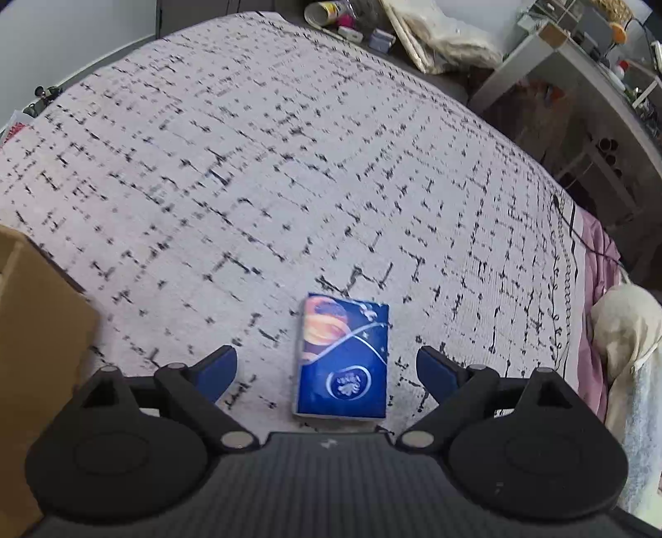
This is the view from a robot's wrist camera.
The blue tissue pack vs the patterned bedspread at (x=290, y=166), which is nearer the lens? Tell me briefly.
Closer: the blue tissue pack
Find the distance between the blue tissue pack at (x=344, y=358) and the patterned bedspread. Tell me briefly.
Roughly 164 millimetres in a straight line.
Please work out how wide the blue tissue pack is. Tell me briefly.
roughly 52 millimetres
